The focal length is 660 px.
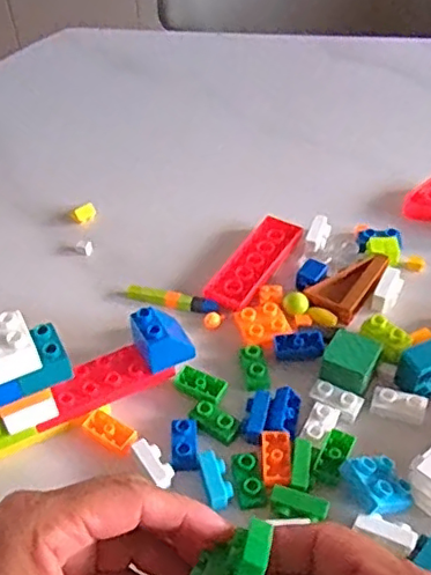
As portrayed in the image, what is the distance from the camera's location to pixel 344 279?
48.4cm

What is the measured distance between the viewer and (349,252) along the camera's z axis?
509mm

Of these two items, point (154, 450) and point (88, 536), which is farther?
point (154, 450)

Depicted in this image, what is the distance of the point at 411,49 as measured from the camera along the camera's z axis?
0.764 metres

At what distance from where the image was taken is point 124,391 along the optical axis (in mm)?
416

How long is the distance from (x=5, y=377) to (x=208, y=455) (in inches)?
4.98

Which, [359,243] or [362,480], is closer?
[362,480]

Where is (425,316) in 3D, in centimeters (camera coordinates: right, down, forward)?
(14.7, 2.2, 47.5)

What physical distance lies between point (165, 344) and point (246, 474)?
9.4cm

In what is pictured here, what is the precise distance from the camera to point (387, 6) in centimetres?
111.4

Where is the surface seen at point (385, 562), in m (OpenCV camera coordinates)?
(0.065, 0.107, 0.250)

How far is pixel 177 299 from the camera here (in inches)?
18.90

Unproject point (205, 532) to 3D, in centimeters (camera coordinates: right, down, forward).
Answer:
(-0.4, 10.1, 26.1)

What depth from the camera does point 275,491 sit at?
36.3 centimetres

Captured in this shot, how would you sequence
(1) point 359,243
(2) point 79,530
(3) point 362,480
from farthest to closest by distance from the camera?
(1) point 359,243 → (3) point 362,480 → (2) point 79,530

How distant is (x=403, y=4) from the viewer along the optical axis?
1.105 metres

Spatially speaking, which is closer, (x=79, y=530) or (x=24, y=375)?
(x=79, y=530)

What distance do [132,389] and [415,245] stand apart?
25.0 cm

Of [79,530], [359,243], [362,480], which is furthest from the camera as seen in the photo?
[359,243]

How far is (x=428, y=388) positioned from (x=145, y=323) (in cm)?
18.0

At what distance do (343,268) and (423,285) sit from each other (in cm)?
6.0

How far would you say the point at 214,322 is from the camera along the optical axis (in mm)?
464

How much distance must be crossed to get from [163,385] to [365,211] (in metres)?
0.244
